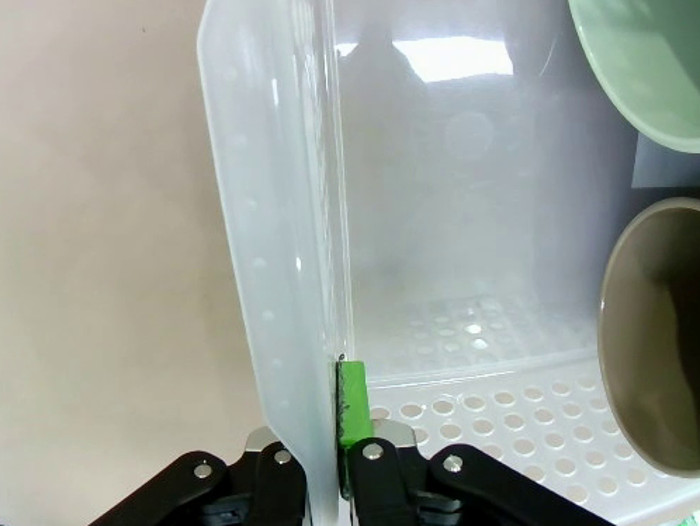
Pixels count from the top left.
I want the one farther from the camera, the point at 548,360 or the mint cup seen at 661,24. point at 548,360
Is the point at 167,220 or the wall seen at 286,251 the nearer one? wall seen at 286,251
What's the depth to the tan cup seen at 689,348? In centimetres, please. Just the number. 18.0
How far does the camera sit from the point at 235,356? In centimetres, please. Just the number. 19.9
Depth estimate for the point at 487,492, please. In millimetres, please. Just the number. 89
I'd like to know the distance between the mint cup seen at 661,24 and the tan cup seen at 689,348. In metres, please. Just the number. 0.129
